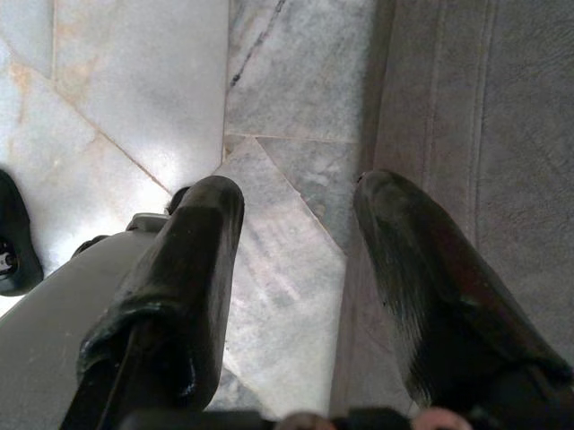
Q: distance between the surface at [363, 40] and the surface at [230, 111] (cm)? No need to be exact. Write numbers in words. twenty-seven centimetres
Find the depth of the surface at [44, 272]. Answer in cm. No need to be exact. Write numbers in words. fifty-nine centimetres
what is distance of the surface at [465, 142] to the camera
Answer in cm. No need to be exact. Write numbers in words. twenty-nine centimetres
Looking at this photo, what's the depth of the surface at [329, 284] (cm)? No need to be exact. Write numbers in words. sixty-eight centimetres
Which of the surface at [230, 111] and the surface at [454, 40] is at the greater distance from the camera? the surface at [230, 111]
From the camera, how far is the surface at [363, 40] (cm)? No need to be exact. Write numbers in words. sixty-three centimetres
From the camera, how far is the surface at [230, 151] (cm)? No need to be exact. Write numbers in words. sixty-two centimetres
